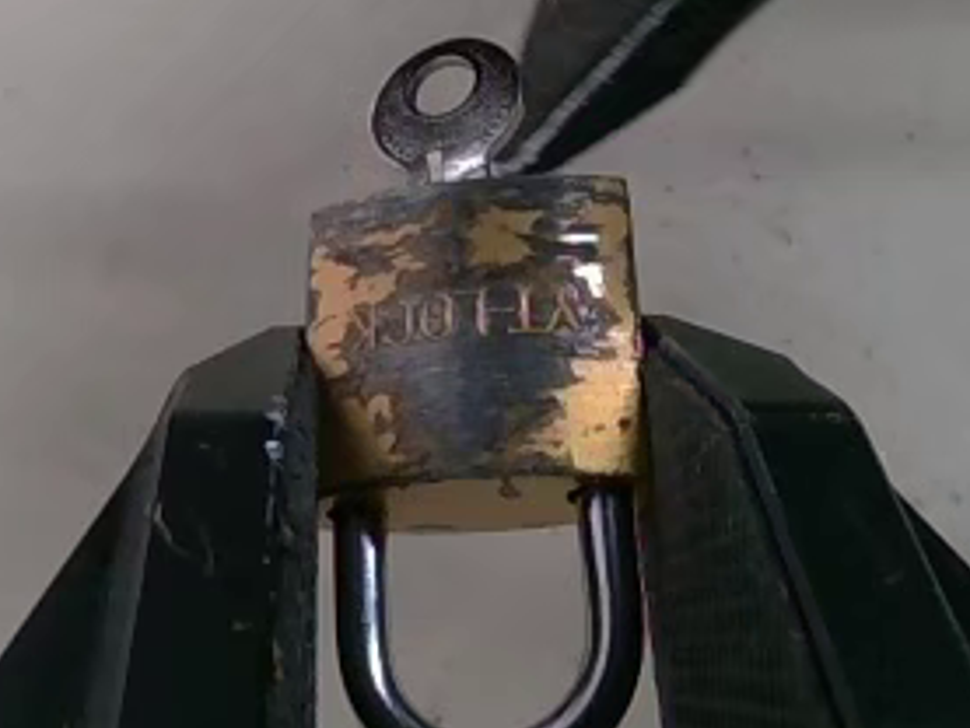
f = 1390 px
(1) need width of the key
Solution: 1.1 centimeters.
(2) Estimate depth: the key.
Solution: 11.1 centimeters.
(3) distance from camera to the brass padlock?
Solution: 9.4 centimeters.
